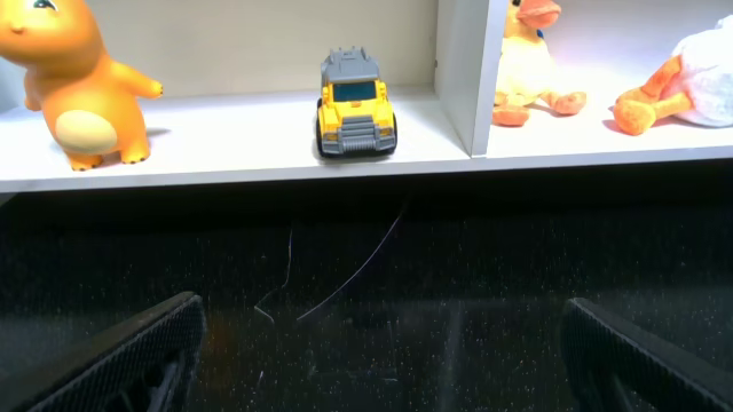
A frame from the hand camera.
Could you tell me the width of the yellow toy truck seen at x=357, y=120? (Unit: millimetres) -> 54 millimetres
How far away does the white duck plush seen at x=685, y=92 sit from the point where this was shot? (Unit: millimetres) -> 302 millimetres
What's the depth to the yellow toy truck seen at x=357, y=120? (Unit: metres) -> 0.271 metres
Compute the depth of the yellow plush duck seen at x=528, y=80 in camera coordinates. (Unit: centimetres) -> 34.5 centimetres
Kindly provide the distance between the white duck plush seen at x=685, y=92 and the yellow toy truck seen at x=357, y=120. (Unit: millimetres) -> 273 millimetres
